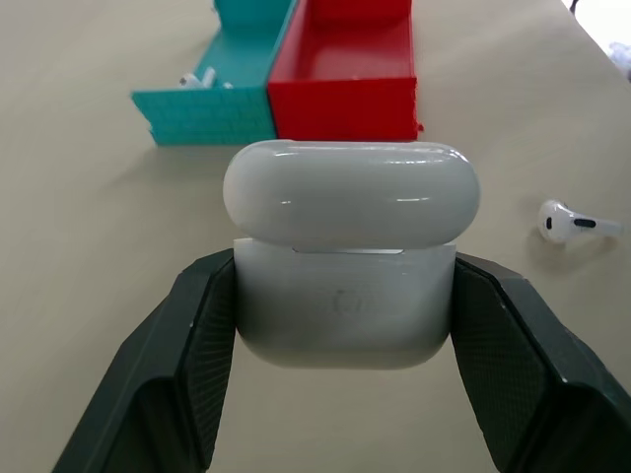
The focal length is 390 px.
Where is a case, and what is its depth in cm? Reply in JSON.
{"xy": [349, 246], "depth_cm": 8.1}
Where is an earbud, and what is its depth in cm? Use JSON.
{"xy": [577, 222], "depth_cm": 20.8}
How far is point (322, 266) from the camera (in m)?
0.083
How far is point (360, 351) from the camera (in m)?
0.085
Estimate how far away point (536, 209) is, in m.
0.229
